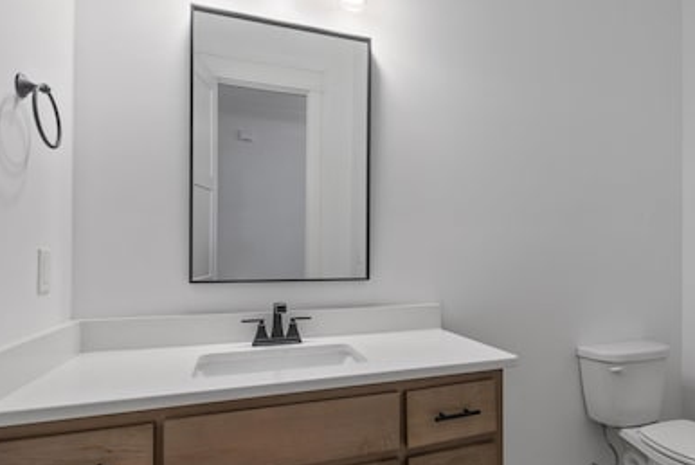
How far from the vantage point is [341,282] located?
1753 mm

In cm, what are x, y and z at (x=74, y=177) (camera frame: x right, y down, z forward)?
(-82, -16, 157)

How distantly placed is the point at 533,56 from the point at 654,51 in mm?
783

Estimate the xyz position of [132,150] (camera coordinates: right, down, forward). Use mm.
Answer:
(-671, -259, 1615)

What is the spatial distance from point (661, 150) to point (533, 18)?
3.18 feet

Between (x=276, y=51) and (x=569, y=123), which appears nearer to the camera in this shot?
(x=276, y=51)

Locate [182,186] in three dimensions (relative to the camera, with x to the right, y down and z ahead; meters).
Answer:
(-0.53, -0.15, 1.65)

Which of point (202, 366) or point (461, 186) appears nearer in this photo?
point (202, 366)

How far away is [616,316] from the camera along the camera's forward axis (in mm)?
2069

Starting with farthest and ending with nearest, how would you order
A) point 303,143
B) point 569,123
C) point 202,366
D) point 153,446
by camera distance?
point 569,123 → point 303,143 → point 202,366 → point 153,446

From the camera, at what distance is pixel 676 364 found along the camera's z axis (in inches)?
85.8

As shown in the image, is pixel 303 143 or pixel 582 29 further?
pixel 582 29

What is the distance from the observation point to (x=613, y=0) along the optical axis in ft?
7.05

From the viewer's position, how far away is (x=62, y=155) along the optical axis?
1.50m

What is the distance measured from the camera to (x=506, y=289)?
1929 millimetres

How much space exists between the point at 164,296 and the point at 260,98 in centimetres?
75

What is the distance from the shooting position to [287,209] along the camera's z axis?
1.71 metres

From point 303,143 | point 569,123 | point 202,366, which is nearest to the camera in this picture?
point 202,366

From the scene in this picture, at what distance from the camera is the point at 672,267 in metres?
2.20

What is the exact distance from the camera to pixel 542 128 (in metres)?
2.01

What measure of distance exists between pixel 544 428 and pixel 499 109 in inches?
56.3

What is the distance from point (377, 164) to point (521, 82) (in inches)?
31.0

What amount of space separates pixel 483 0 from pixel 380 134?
77 centimetres
